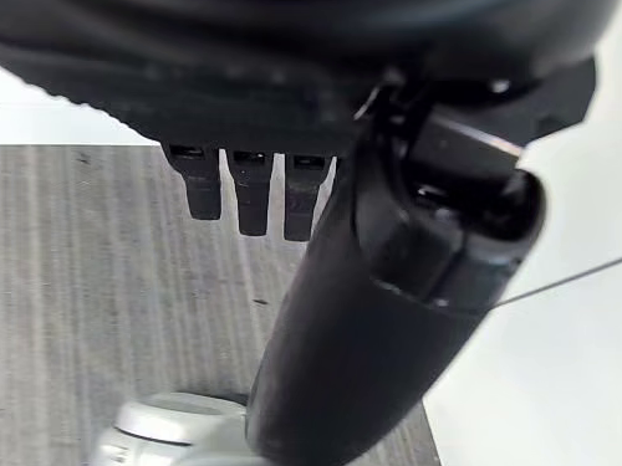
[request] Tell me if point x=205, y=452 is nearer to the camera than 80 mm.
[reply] No
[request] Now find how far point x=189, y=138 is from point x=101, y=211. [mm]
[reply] My estimate is 713 mm.
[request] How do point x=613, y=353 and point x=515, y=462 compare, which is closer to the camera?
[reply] Point x=613, y=353.
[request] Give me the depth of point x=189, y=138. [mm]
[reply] Estimated at 78 mm.
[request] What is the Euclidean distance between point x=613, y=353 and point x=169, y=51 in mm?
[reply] Best guess: 492 mm.
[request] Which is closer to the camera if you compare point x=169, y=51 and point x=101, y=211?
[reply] Going with point x=169, y=51.
